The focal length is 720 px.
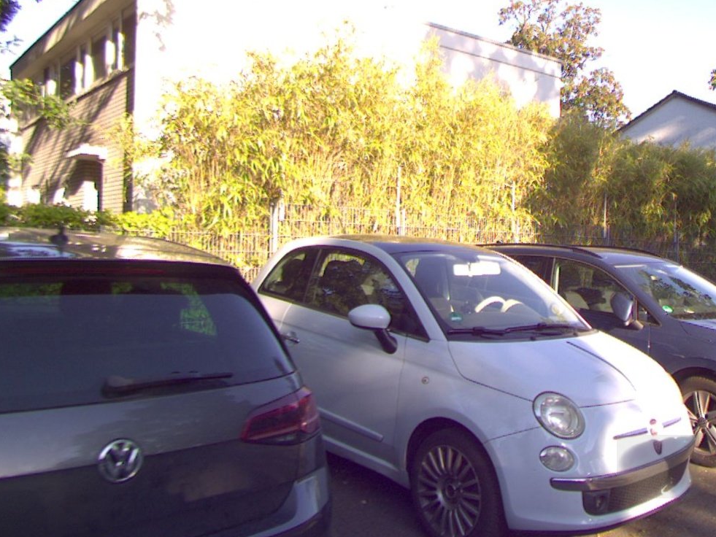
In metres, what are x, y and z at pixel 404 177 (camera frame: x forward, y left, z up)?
(10.30, -0.68, 1.25)

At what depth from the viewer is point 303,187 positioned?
32.4ft

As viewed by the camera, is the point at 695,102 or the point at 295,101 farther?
the point at 695,102

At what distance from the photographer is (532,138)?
11810 millimetres

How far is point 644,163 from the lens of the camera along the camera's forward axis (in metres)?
13.3

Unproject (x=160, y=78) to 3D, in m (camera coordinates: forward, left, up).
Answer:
(8.68, 2.26, 2.12)

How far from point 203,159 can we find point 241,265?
7.50m

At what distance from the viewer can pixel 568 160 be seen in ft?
40.7

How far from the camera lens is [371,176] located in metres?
10.2

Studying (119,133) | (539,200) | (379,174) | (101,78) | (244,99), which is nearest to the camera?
(119,133)

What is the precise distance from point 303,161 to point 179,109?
171cm

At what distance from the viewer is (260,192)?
9.00 meters

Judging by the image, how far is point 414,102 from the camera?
10.1 metres

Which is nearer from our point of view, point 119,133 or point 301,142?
point 119,133

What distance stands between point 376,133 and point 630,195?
617cm

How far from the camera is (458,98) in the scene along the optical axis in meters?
10.6

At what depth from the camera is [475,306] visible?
15.6 feet

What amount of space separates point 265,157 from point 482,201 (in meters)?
4.15

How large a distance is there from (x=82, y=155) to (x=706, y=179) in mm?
13158

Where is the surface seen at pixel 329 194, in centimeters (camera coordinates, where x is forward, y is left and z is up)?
(990, 37, 96)

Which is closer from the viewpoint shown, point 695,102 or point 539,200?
point 539,200

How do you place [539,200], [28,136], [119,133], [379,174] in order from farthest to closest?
[28,136] > [539,200] > [379,174] > [119,133]

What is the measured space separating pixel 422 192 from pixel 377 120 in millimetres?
1452
